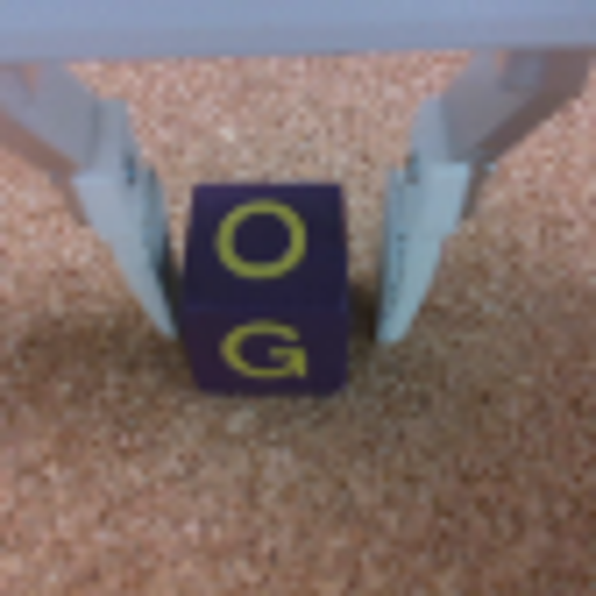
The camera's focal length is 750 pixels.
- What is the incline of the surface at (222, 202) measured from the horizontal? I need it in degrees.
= 1
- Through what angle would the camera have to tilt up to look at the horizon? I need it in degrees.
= 54
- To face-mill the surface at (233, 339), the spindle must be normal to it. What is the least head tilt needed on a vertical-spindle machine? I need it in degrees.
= 86
